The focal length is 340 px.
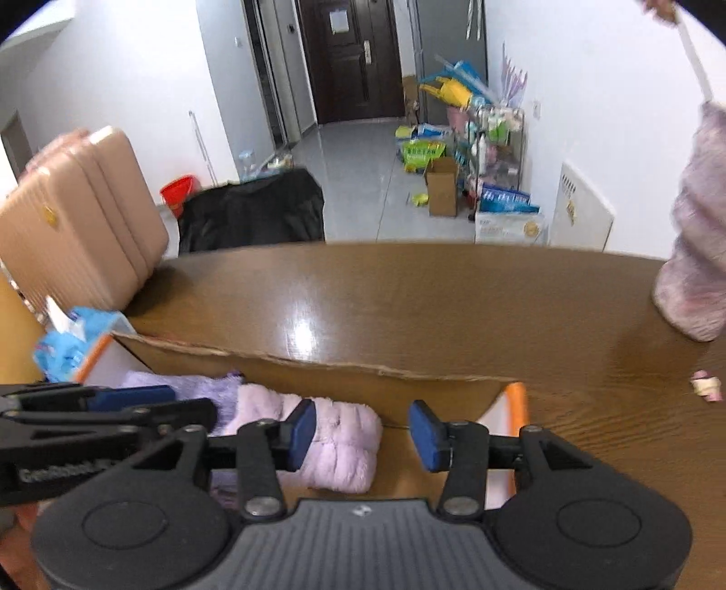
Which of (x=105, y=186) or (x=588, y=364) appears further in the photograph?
(x=105, y=186)

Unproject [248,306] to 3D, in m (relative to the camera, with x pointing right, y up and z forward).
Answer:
(-0.123, 0.023, 0.344)

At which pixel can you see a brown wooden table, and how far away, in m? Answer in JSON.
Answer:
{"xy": [409, 300], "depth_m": 0.320}

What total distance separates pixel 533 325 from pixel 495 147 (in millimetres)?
1600

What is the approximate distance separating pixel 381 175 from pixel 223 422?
8.220 ft

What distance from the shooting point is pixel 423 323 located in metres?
0.297

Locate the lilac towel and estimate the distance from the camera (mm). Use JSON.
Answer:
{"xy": [191, 386], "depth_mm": 232}

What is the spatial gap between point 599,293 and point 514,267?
0.102 metres

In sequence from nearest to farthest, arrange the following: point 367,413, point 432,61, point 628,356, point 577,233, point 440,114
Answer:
point 367,413, point 628,356, point 577,233, point 432,61, point 440,114

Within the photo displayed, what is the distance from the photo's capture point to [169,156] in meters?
2.179

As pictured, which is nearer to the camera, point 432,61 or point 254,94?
point 432,61

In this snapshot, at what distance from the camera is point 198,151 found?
7.103 feet

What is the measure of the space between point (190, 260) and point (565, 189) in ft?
3.858

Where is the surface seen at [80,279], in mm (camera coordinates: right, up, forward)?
(-355, 61, 307)

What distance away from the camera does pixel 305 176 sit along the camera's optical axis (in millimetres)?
893

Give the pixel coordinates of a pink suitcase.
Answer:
[77,218]

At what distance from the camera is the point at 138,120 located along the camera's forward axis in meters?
1.908

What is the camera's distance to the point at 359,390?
200 mm

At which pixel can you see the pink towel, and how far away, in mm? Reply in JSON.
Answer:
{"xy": [336, 436], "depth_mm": 190}

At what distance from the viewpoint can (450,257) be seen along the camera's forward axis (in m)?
0.358

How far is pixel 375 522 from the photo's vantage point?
53mm
